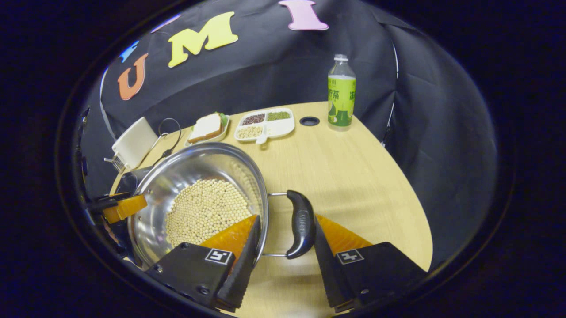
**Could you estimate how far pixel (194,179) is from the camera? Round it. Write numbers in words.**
twenty-three centimetres

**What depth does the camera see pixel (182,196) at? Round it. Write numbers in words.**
twenty-one centimetres

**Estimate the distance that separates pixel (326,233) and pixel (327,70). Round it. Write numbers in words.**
sixty-seven centimetres

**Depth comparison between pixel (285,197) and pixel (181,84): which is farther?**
pixel (181,84)

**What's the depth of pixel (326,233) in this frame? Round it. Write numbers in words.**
ten centimetres

